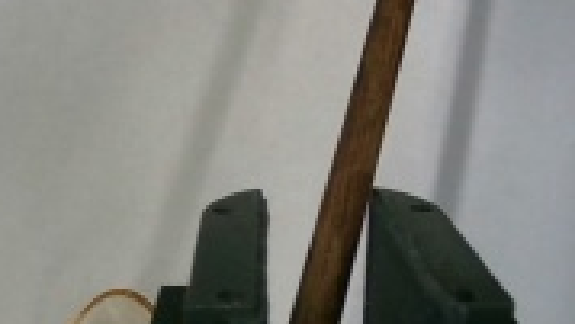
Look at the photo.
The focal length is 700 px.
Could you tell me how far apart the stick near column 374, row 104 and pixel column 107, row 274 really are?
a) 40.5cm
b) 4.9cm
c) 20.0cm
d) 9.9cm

d

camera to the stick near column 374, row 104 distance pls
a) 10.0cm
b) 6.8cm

a

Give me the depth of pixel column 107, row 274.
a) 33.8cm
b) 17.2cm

b

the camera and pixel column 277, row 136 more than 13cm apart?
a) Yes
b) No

a

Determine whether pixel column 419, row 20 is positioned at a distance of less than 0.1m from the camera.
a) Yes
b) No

b

